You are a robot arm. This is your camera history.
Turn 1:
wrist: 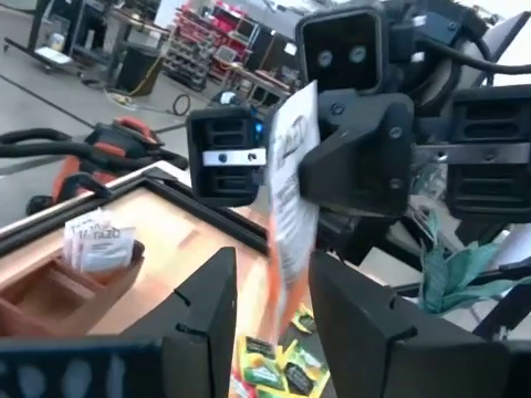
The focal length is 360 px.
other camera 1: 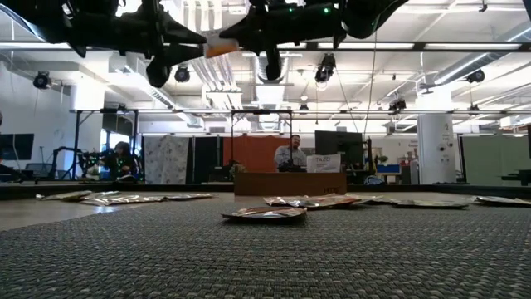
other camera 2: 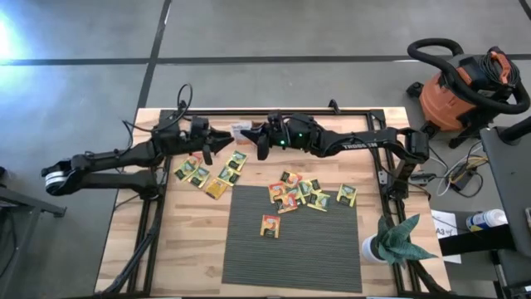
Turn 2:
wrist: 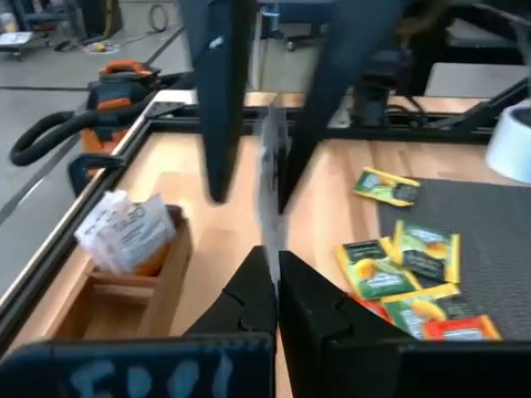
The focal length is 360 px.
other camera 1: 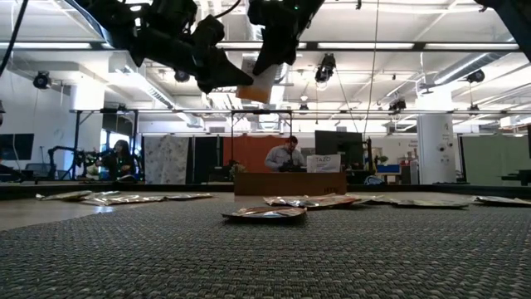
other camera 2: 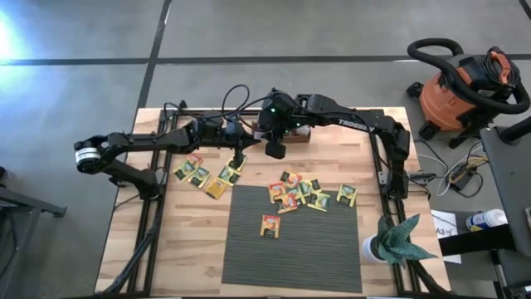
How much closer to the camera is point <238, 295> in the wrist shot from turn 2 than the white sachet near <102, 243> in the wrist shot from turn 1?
13 inches.

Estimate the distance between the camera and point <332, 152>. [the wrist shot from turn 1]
About 6 inches.

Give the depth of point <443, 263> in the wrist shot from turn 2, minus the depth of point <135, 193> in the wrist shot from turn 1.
-12 inches.

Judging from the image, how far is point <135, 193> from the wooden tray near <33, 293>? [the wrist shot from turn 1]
About 13 inches.

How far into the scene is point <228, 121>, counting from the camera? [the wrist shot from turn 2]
About 4 inches.

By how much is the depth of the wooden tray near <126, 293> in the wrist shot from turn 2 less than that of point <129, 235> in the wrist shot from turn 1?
4 inches.

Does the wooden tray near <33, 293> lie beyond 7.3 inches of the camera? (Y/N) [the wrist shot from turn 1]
Y.

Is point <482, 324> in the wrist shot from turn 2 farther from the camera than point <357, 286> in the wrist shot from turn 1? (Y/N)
Y.

